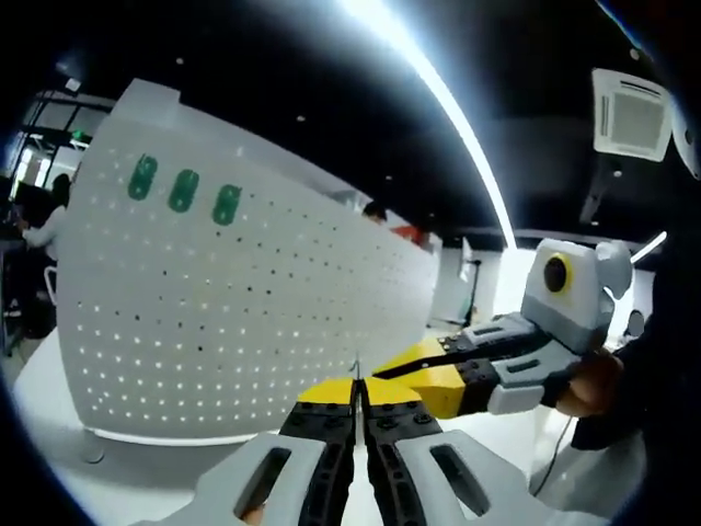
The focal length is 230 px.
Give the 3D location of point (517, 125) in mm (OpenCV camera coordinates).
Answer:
(1722, -1510, 1661)

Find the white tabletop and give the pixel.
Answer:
(66, 438)

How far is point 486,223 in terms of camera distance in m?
4.21

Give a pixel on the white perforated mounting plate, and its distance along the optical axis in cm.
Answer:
(241, 307), 24.2 cm

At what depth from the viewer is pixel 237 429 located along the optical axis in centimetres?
23.7

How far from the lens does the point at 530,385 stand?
0.09m

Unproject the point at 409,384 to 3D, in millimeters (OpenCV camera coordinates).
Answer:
(28, 60, 108)

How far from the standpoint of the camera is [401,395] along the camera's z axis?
0.270 ft

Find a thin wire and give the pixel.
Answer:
[356, 368]

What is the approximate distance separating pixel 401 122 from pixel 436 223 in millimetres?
2777

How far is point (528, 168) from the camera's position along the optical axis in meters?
2.24

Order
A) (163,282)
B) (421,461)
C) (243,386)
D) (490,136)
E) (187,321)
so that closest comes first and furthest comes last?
(421,461) < (163,282) < (187,321) < (243,386) < (490,136)

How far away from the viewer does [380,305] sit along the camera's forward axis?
42.8 cm

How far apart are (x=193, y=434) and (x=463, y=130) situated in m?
2.48

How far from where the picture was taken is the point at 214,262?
21.5cm

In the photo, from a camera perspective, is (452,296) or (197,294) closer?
(197,294)

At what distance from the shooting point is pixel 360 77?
164.6 centimetres

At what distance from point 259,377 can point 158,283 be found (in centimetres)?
17.3

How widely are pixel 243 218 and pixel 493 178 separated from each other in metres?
2.99

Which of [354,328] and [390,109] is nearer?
[354,328]
